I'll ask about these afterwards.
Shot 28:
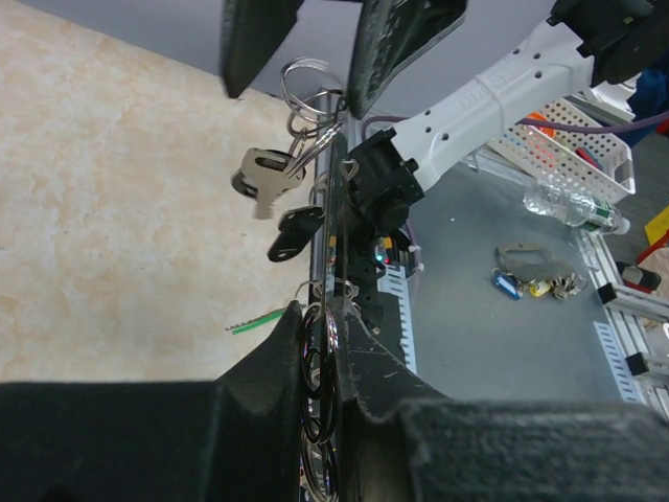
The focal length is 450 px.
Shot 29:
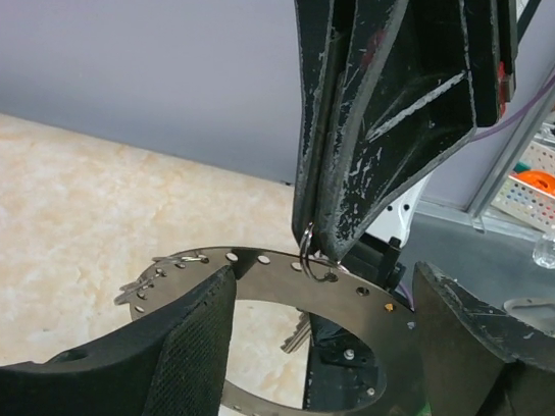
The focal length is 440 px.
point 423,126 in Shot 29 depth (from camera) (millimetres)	157
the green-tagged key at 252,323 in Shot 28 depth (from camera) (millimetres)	461
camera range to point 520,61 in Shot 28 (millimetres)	433
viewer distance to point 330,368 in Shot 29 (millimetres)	543
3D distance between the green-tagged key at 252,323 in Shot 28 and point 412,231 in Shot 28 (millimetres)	288
